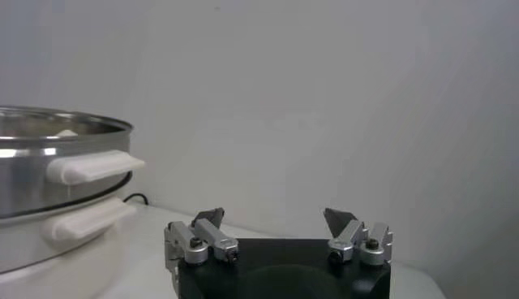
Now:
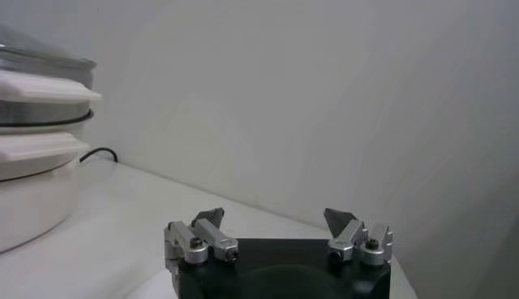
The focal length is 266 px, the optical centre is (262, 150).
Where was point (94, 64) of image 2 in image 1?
[131, 128]
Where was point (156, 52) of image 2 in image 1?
[177, 98]
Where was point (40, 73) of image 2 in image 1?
[93, 152]
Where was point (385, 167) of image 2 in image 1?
[410, 189]
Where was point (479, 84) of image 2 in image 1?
[495, 102]
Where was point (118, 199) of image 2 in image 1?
[157, 245]
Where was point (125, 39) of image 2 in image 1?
[146, 88]
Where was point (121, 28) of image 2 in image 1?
[142, 79]
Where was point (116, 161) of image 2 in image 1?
[147, 204]
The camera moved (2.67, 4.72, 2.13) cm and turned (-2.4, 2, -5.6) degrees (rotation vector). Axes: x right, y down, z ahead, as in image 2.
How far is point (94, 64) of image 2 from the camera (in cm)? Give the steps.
Match in image 1: (131, 128)
Lens distortion: small
With the camera's turn undone = (131, 128) rotated by (2.4, -2, 5.6) degrees = (122, 103)
Parallax in y = 103 - 64 = 39 px
Pixels from centre = 103 - 150 = -47 px
Depth = (focal length · move down - pixels from centre · move ahead) / parallax = (266 · 4.72 - (-47) · 2.13) / 39 = (1255.52 - (-100.11)) / 39 = 1355.63 / 39 = 34.8 cm
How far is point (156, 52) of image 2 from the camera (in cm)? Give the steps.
Match in image 1: (177, 98)
Lens distortion: small
With the camera's turn undone = (177, 98) rotated by (2.4, -2, 5.6) degrees = (172, 77)
Parallax in y = 77 - 52 = 25 px
Pixels from centre = 77 - 150 = -73 px
Depth = (focal length · move down - pixels from centre · move ahead) / parallax = (266 · 4.72 - (-73) · 2.13) / 25 = (1255.52 - (-155.49)) / 25 = 1411.01 / 25 = 56.4 cm
